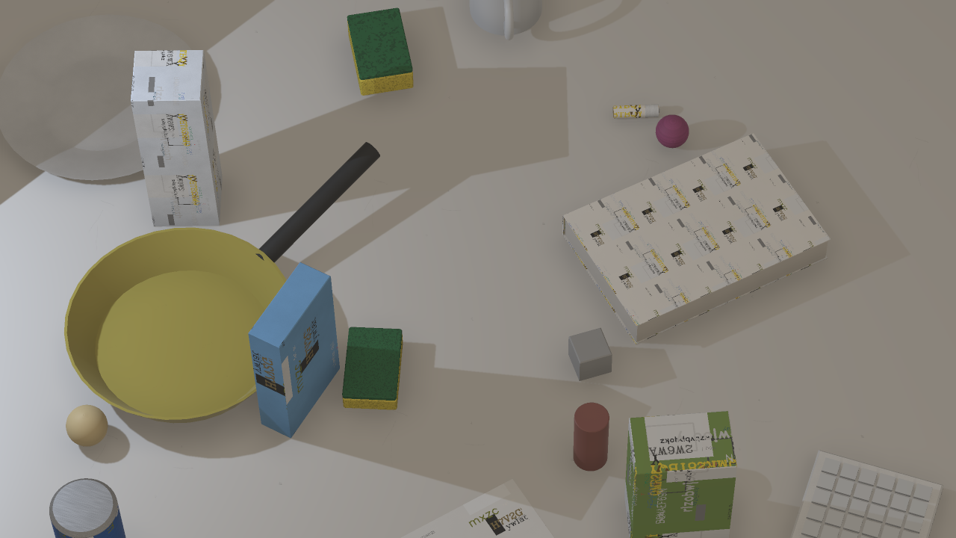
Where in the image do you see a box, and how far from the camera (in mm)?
(177, 137), 2946 mm

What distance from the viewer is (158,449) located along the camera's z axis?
9.565 ft

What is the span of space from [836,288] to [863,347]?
0.253 ft

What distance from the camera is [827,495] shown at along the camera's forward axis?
2.854 m

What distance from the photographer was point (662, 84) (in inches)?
125.13

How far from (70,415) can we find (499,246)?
0.496 m

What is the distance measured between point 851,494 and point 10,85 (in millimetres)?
1042

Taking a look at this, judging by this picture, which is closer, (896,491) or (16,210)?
(896,491)

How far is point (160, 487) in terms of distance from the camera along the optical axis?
2.889m

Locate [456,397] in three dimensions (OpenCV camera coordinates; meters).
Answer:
(-0.022, 0.133, 2.946)

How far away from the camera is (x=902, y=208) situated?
10.092ft

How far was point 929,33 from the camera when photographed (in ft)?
10.547

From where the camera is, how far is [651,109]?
3141mm

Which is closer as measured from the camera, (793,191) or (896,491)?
(896,491)

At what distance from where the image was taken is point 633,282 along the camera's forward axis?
2983 millimetres

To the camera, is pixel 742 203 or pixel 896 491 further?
pixel 742 203

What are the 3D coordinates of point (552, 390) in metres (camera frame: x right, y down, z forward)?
(0.077, 0.126, 2.950)

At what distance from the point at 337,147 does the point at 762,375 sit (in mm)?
542
